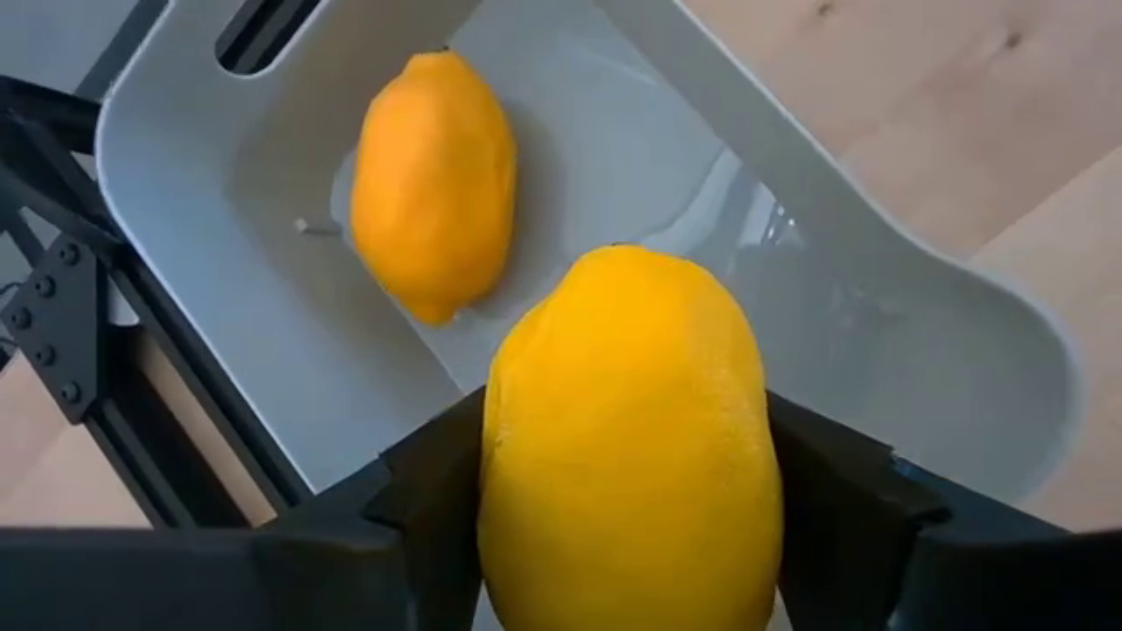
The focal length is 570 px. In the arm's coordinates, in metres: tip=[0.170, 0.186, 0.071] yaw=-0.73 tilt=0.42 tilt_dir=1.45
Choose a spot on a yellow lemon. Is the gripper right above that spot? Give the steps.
Yellow lemon: at (633, 505)
Where the gripper would land: (618, 420)
Offset right in the picture ≈ 0.008 m
Offset up in the picture ≈ -0.003 m
Picture right, in the arm's axes = (cos(yaw), sin(yaw)) = (cos(-0.73), sin(-0.73)) = (0.745, -0.667)
Picture up, in the arm's axes = (-sin(yaw), cos(yaw)) = (0.667, 0.745)
Move = offset right × picture right + offset up × picture up = 0.008 × (0.745, -0.667) + (-0.003) × (0.667, 0.745) = (0.004, -0.008) m
New position = tip + move = (0.170, 0.186) + (0.004, -0.008) = (0.174, 0.178) m
Length of the move = √(0.004² + (-0.008)²) = 0.009 m
Lined up (within 0.02 m)? 0.009 < 0.02, so yes
